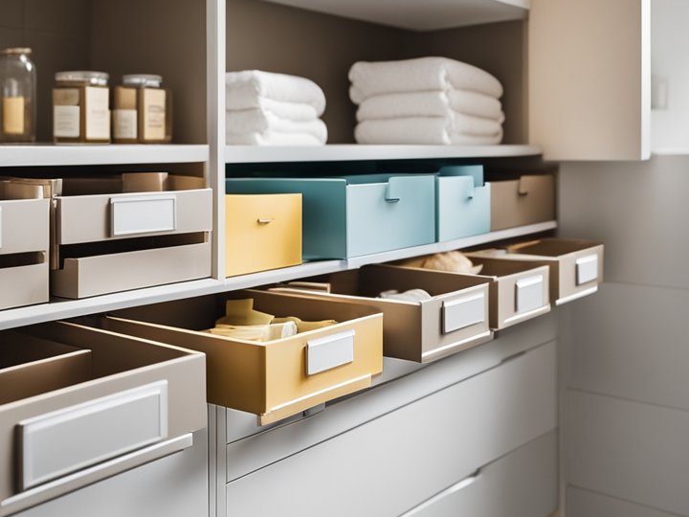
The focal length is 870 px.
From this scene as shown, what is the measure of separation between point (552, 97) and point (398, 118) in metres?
0.40

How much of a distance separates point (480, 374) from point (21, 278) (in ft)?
3.80

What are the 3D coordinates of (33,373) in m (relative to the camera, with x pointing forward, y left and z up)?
(1.04, 0.38, -0.14)

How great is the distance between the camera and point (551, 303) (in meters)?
1.80

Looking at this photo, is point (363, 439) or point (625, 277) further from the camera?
point (625, 277)

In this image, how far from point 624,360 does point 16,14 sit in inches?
62.2

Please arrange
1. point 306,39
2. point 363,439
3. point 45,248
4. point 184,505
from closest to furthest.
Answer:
point 45,248
point 184,505
point 363,439
point 306,39

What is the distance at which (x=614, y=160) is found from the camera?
205 centimetres

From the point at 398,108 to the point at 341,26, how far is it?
34 centimetres

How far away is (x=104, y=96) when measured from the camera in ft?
4.32

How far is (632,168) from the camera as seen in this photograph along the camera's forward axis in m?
2.12

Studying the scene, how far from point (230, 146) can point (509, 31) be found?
3.63 ft

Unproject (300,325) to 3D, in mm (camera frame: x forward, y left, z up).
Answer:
(1377, 69, -107)

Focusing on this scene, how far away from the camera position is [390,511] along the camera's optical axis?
5.47ft

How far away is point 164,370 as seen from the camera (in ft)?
3.24

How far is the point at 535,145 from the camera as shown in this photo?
214 centimetres

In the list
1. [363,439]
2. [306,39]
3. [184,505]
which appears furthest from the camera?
[306,39]

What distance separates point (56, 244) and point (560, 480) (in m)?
1.65

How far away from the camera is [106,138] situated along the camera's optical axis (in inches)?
52.3

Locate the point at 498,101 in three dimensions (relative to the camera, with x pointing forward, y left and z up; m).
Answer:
(2.13, -0.37, 0.38)

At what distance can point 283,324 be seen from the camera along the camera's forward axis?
1.32 metres

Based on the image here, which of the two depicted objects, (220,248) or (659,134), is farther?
(659,134)

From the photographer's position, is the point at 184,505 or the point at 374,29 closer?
the point at 184,505
